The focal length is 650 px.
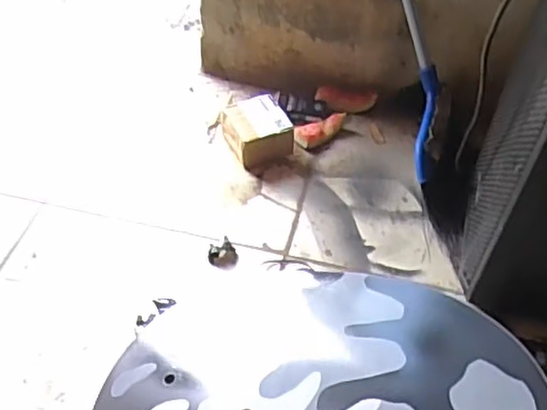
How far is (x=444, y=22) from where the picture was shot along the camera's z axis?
1.114 meters

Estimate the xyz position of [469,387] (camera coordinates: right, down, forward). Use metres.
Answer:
(0.133, 0.124, 0.439)

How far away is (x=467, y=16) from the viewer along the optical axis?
109.2 centimetres

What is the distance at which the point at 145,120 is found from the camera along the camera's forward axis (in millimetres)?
1184

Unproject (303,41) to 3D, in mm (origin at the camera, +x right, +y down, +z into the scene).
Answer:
(54, -297, 1176)

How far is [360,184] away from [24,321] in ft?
1.849

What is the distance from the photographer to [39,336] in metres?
0.874

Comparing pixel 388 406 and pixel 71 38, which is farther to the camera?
pixel 71 38

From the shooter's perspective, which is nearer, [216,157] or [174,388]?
[174,388]

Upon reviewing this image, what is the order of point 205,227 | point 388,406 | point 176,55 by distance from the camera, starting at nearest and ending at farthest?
1. point 388,406
2. point 205,227
3. point 176,55

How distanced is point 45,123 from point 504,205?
2.653 ft

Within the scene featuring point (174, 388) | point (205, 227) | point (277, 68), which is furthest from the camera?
point (277, 68)

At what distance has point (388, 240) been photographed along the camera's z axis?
100.8 centimetres

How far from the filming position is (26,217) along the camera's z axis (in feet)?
3.292

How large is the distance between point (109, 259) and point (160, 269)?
81mm

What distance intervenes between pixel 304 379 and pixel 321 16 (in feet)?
2.706

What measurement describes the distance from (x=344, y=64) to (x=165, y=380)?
82.5 centimetres

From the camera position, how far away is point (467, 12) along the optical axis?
3.572 ft

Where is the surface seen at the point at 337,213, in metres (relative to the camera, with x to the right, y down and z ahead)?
(0.104, 0.013, 1.040)

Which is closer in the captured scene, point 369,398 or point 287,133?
point 369,398

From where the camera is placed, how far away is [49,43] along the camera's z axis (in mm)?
1357

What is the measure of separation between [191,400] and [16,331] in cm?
50.2

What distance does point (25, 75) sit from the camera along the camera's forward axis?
50.29 inches
